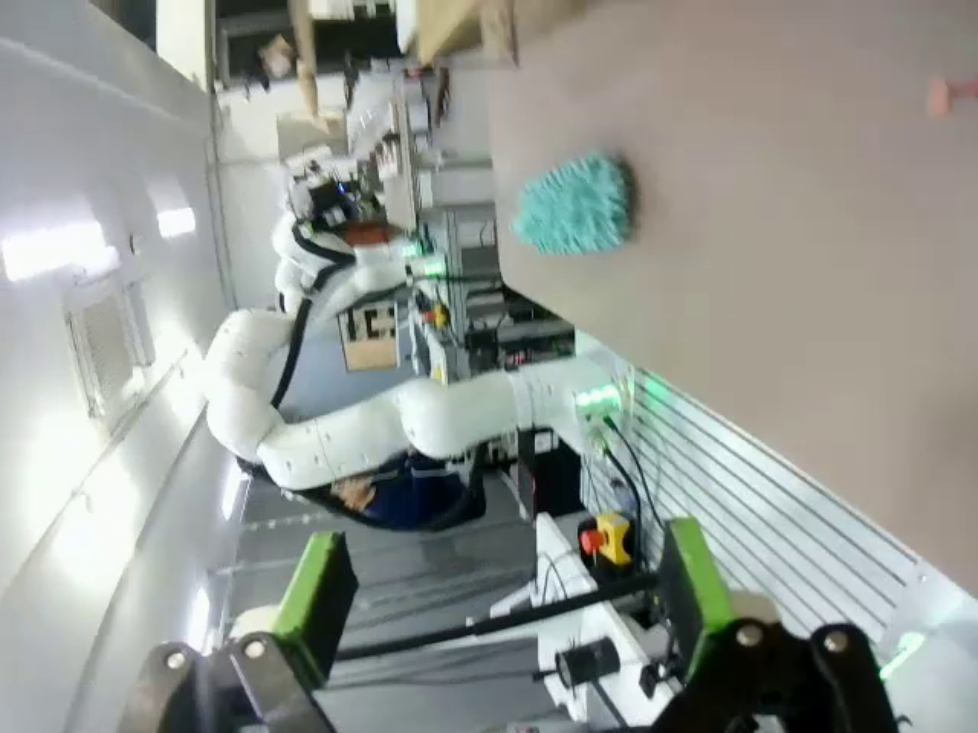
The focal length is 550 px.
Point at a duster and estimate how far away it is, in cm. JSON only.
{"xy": [573, 203], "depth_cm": 64.0}
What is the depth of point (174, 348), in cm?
354.3
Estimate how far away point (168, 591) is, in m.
2.692
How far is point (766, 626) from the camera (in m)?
0.098
